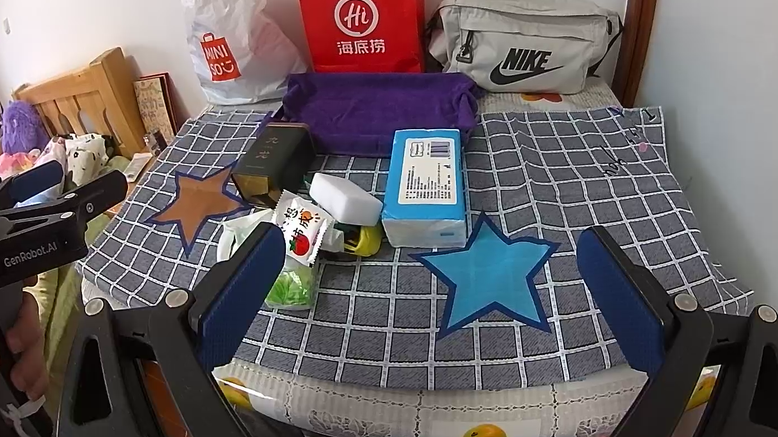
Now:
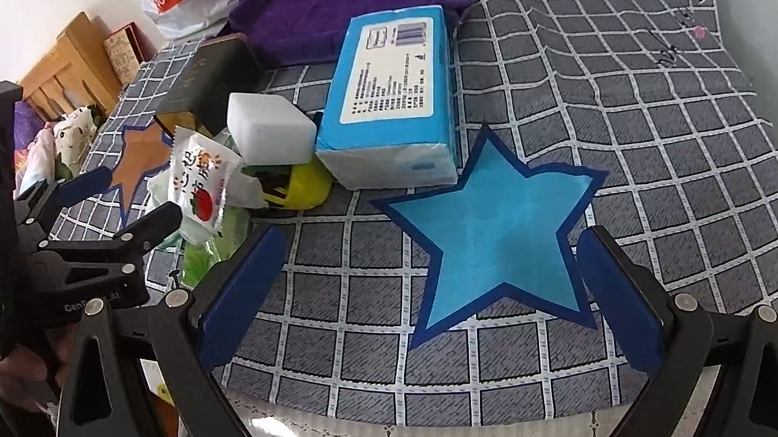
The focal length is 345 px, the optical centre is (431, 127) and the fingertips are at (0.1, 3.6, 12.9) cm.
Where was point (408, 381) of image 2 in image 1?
[436, 358]
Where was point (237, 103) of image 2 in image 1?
[325, 181]
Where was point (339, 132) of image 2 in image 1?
[397, 209]
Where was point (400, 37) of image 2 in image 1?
[433, 151]
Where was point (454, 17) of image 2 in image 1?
[464, 136]
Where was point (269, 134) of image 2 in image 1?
[356, 205]
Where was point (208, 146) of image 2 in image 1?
[308, 206]
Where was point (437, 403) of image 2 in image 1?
[454, 373]
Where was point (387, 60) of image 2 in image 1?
[425, 166]
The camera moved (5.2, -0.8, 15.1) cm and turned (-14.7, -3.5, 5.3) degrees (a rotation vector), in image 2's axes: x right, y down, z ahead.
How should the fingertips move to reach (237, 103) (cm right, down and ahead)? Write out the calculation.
Match in image 1: (325, 181)
Lens distortion: too large to triangulate
Estimated depth ≈ 22.8 cm
Right of the camera ≈ -14.5 cm
Down from the camera ≈ -1.8 cm
From the fingertips = (right, down, depth) − fingertips = (-14.5, -1.8, 22.8) − (0.1, 3.6, 12.9) = (-14.6, -5.4, 9.9) cm
Between the fingers? no
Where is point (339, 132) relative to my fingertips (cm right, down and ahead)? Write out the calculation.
Match in image 1: (397, 209)
Lens distortion: small
Corrected for the turn = (397, 209) rotated by (14.7, 3.5, -5.3) degrees = (422, 121)
Parallax in x = 422 − 339 = 83 px
Pixels from centre = 422 − 431 = -9 px
Depth = (focal length × move right − pixels from centre × move ahead) / parallax = (345 × 5.2 − (-9) × 15.1) / 83 = (1794 − (-135.9)) / 83 = 1929.9 / 83 = 23.3 cm
Right of the camera ≈ -6.4 cm
Down from the camera ≈ 0.4 cm
From the fingertips = (right, down, depth) − fingertips = (-6.4, 0.4, 23.3) − (0.1, 3.6, 12.9) = (-6.5, -3.2, 10.4) cm
Between the fingers? no
